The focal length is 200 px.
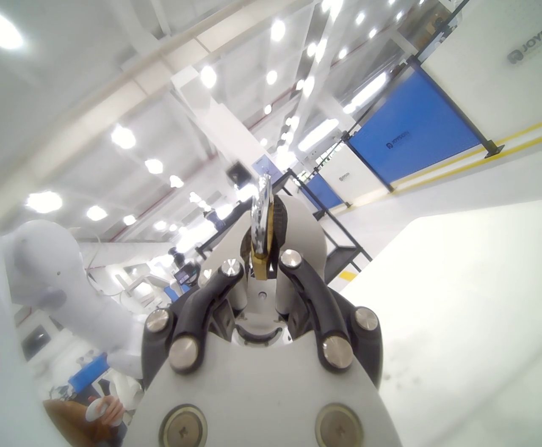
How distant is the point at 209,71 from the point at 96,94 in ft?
6.400

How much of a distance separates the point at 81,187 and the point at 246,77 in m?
4.260

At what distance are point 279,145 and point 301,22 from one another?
3.482m

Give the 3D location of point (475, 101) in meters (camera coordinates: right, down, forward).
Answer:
(1.823, -1.017, 1.652)

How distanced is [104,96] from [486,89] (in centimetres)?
484.8

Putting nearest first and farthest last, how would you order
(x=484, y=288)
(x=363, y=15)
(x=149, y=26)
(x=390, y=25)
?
(x=484, y=288), (x=149, y=26), (x=363, y=15), (x=390, y=25)

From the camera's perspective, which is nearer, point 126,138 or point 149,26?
point 149,26

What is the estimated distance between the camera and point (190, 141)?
201.09 inches

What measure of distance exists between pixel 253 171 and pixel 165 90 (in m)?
2.014

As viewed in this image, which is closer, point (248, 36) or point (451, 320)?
point (451, 320)

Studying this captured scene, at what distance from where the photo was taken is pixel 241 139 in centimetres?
380.7

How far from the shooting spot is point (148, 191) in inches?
219.91

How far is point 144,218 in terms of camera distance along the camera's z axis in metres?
6.211

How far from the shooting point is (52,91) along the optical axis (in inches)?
107.41

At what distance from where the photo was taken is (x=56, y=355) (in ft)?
11.993

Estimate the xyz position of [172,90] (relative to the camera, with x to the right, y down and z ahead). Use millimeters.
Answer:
(-1787, -2330, 3655)

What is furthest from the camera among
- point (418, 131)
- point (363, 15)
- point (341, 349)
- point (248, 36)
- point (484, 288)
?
point (363, 15)

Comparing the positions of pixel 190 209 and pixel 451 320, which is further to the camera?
pixel 190 209

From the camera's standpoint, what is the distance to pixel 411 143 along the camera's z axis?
2421 millimetres

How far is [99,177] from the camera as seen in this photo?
416.2 cm

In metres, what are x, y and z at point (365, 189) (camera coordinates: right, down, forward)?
(1.679, -0.463, 3.529)

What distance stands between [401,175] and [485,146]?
107.1 centimetres

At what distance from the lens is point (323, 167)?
395.5 cm
